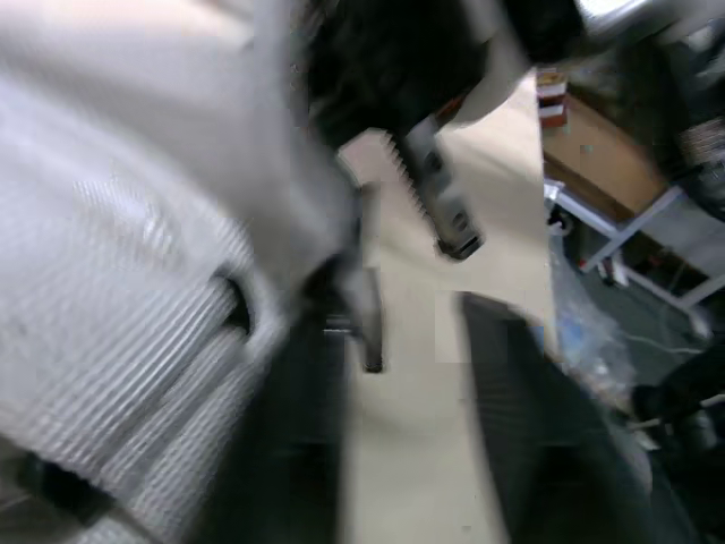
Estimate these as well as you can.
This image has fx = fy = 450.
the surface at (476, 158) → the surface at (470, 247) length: 14cm
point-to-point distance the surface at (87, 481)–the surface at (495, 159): 25cm
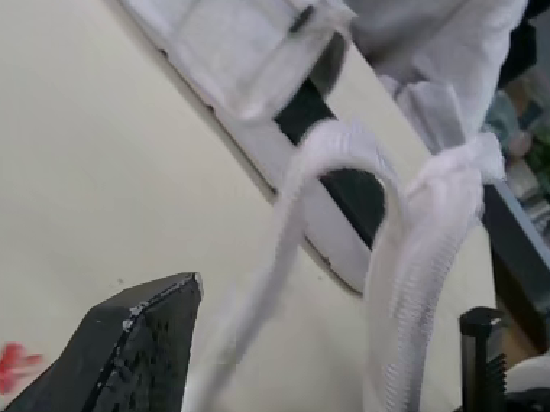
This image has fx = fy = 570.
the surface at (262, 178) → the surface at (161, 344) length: 21cm
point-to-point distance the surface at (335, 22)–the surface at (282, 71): 3cm
